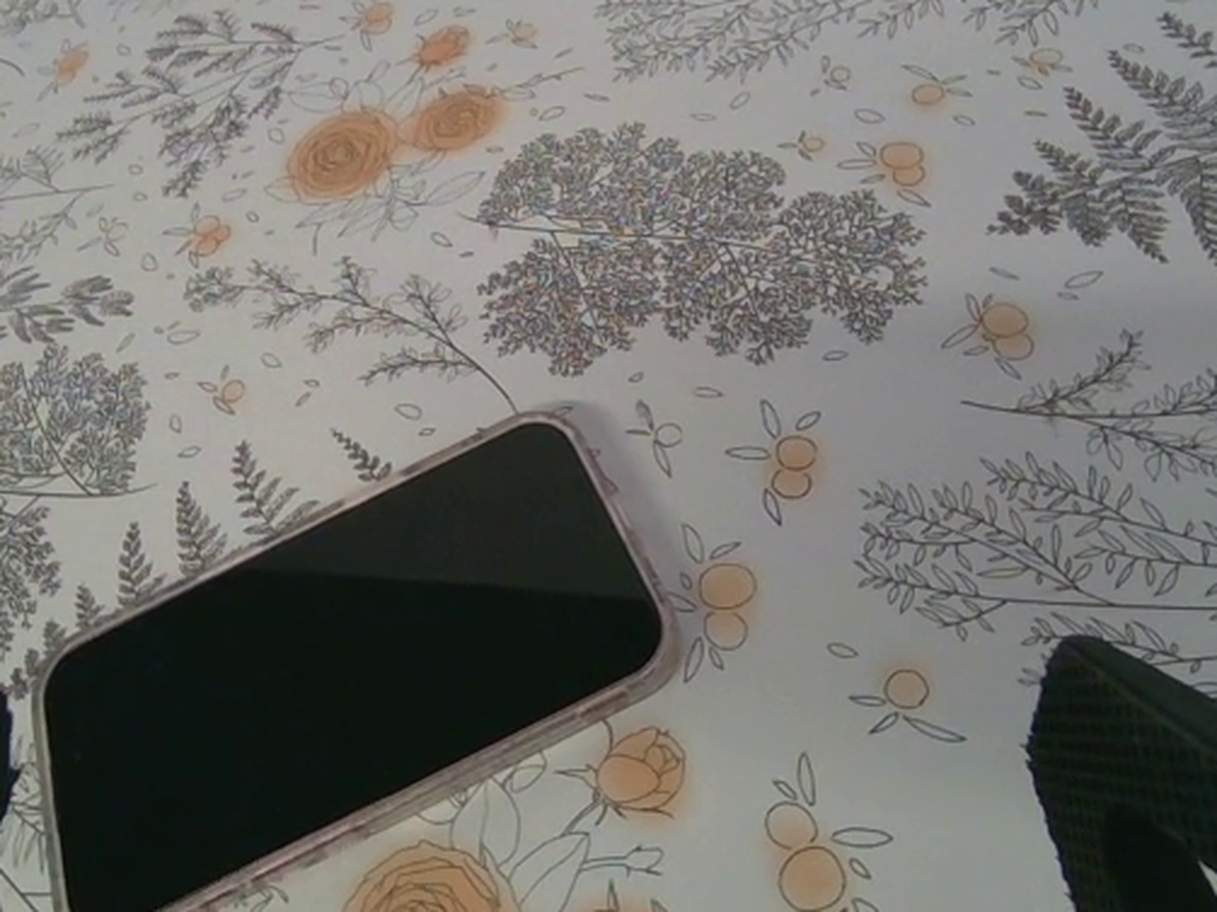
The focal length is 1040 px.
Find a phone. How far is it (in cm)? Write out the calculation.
Pixel: (407, 642)
Endpoints: (46, 823), (628, 532)
Apparent size = √((628 − 46)² + (823 − 532)²) = 651 px
Actual size ≈ 15.0 cm
Depth = focal length × actual size / apparent size = 1040 × 15.0 / 651 = 24.0 cm
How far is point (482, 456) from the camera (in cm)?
26.1
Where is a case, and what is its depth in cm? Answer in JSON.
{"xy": [477, 768], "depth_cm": 22.1}
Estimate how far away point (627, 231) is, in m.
0.301
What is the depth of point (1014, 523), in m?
0.226
